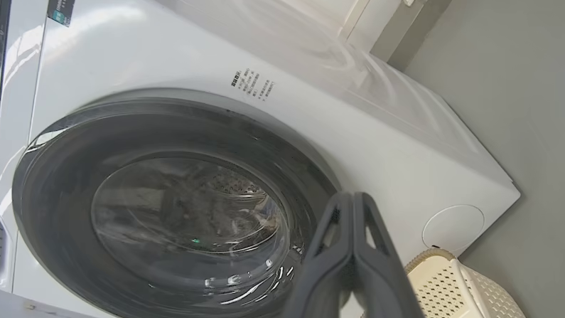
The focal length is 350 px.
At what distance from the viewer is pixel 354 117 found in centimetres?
42.4

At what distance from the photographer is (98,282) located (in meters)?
0.562

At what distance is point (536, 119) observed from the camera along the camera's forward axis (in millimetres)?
516

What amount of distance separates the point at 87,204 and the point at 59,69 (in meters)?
0.189

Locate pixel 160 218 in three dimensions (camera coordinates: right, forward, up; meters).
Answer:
(-0.187, 0.587, -0.092)

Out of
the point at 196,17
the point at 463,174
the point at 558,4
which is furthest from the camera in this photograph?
the point at 558,4

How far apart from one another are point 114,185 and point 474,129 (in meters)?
0.636

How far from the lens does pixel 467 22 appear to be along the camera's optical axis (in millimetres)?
817

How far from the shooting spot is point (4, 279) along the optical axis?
0.578m

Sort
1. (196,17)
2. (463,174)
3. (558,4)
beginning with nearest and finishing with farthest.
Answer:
(196,17) → (463,174) → (558,4)

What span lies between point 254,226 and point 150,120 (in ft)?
0.857

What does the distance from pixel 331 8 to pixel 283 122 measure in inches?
31.87

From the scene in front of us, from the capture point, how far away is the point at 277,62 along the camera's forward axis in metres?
0.400

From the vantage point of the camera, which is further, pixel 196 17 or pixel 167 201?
pixel 167 201

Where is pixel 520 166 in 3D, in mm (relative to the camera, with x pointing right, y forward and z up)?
(390, 518, -15)

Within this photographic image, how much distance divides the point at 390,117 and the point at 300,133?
0.121m

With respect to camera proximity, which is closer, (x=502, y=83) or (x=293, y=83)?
(x=293, y=83)

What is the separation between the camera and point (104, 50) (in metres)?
0.397

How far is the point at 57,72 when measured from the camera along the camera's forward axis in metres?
0.416

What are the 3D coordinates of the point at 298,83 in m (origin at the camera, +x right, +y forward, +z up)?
(0.019, 0.403, 0.087)

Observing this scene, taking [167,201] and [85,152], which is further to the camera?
[167,201]

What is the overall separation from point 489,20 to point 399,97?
1.377 ft

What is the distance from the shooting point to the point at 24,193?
1.469 feet
